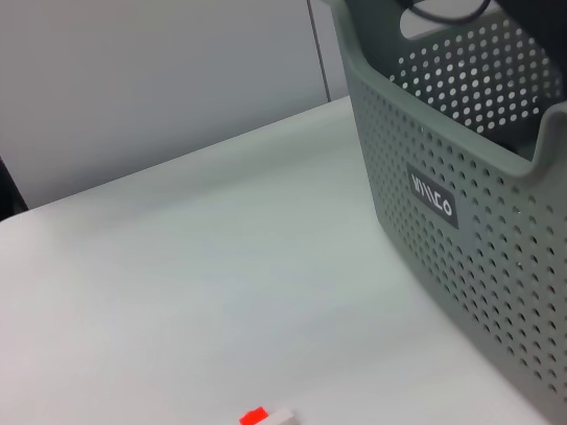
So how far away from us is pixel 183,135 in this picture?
772 mm
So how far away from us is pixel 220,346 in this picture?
450 mm
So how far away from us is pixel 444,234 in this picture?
360 mm
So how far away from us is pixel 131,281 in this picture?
550 mm
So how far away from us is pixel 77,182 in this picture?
769 mm
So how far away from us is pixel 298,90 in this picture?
780 mm
